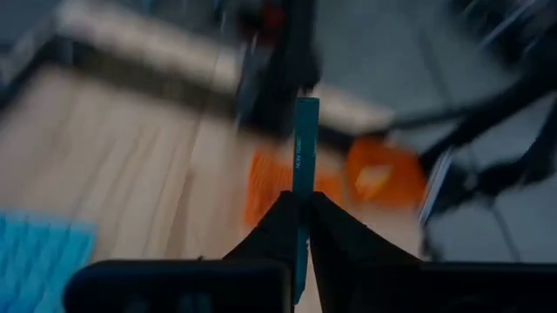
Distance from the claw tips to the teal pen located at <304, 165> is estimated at 0.7 inches.
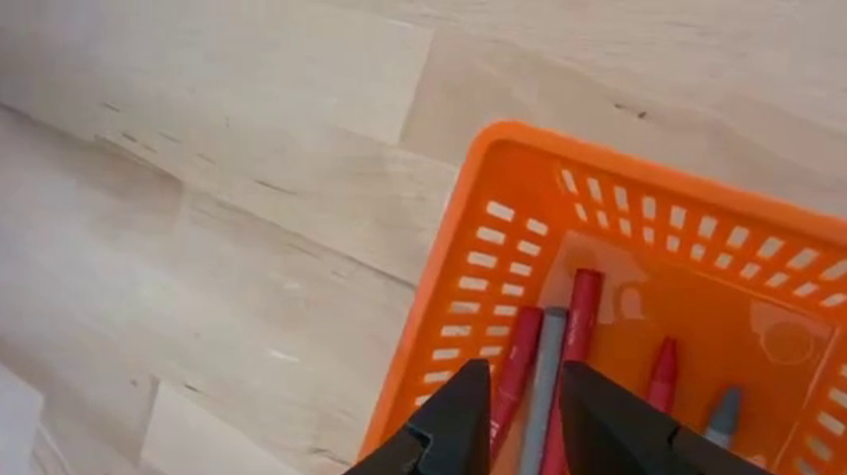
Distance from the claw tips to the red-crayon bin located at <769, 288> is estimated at 3.2 inches.
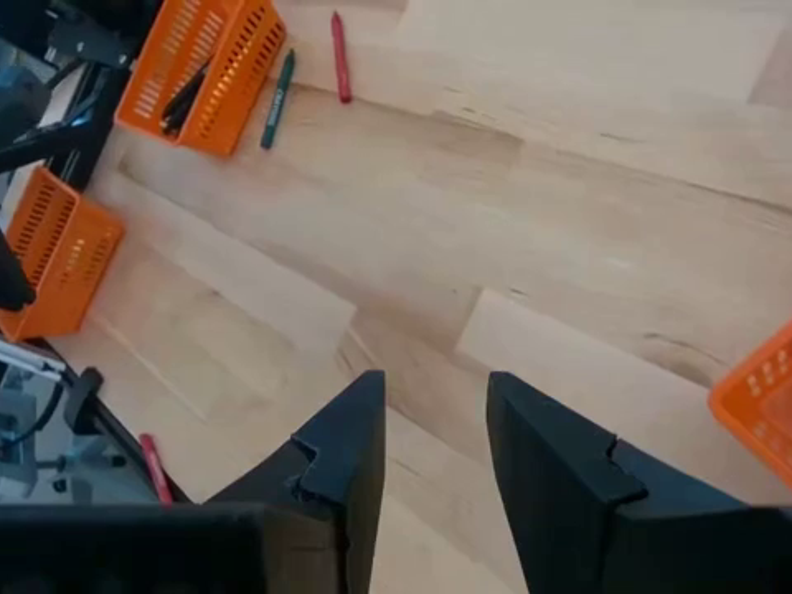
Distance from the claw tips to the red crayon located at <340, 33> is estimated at 15.6 inches.
